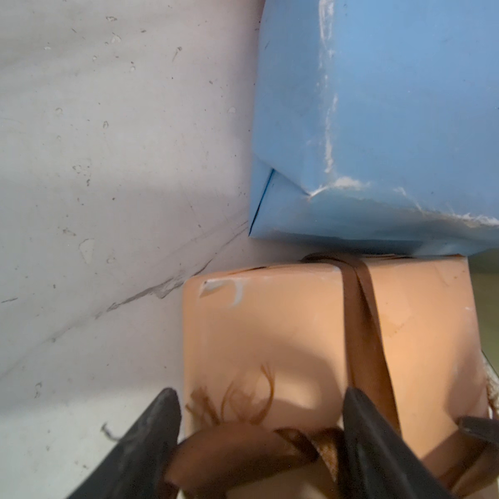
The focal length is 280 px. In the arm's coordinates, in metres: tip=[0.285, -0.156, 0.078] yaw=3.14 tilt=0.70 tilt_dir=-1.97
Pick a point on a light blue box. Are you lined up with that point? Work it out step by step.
Light blue box: pixel (404, 156)
Where the gripper would land if it went straight down: (266, 404)
Offset right in the picture ~ 0.047 m
Offset up in the picture ~ 0.081 m
Picture right, in the arm's axes = (cos(yaw), sin(yaw)) = (cos(3.14), sin(3.14)) = (-1.000, 0.002)
Picture up, in the arm's axes = (-sin(yaw), cos(yaw)) = (-0.002, -1.000)
Move = offset right * picture right + offset up * picture up = 0.047 * (-1.000, 0.002) + 0.081 * (-0.002, -1.000) = (-0.047, -0.081) m
New position = tip + move = (0.285, -0.156) + (-0.047, -0.081) = (0.238, -0.237) m
Distance to move = sqrt((-0.047)**2 + (-0.081)**2) = 0.094 m
Lined up (within 0.02 m)? 0.094 >= 0.02, so no
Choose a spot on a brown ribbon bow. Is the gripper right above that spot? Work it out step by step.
Brown ribbon bow: pixel (229, 454)
Where the gripper would land if it went straight down: (266, 404)
Offset right in the picture ~ -0.015 m
Offset up in the picture ~ -0.006 m
Picture right, in the arm's axes = (cos(yaw), sin(yaw)) = (cos(3.14), sin(3.14)) = (-1.000, 0.002)
Picture up, in the arm's axes = (-sin(yaw), cos(yaw)) = (-0.002, -1.000)
Move = offset right * picture right + offset up * picture up = -0.015 * (-1.000, 0.002) + (-0.006) * (-0.002, -1.000) = (0.015, 0.006) m
New position = tip + move = (0.285, -0.156) + (0.015, 0.006) = (0.300, -0.150) m
Distance to move = sqrt(0.015**2 + 0.006**2) = 0.016 m
Lined up (within 0.02 m)? 0.016 < 0.02, so yes
